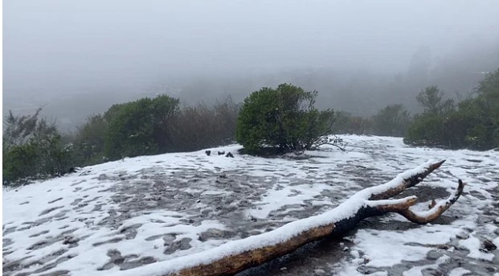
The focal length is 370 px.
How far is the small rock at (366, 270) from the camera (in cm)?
339.6
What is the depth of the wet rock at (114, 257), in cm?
375.6
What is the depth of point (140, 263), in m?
3.584
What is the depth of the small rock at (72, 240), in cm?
434.8
